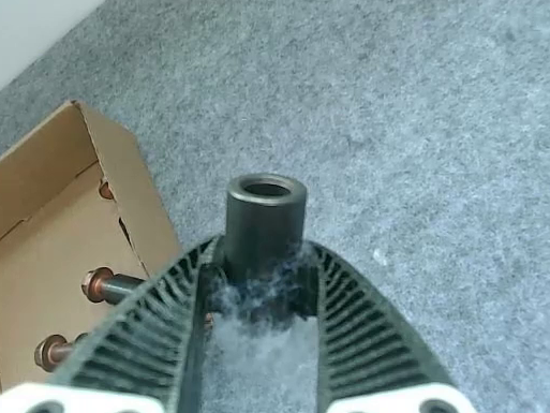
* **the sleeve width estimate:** 2 cm
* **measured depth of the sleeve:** 11 cm
